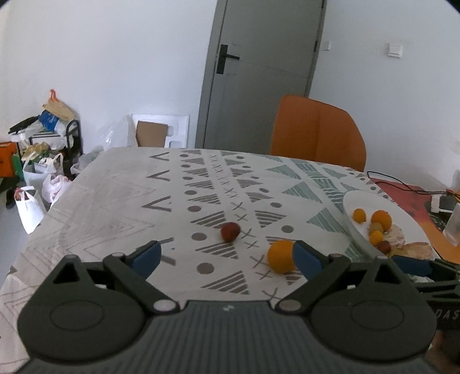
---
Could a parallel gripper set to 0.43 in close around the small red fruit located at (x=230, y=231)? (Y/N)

N.

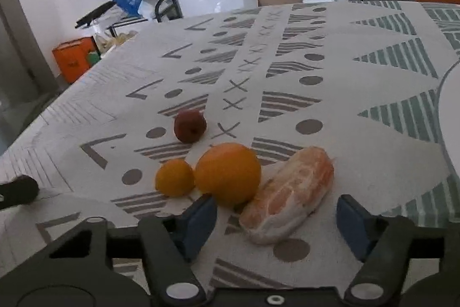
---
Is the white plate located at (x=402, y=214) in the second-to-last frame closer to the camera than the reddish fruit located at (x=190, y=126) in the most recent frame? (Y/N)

N.

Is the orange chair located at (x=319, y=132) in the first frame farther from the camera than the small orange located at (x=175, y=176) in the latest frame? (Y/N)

Y.

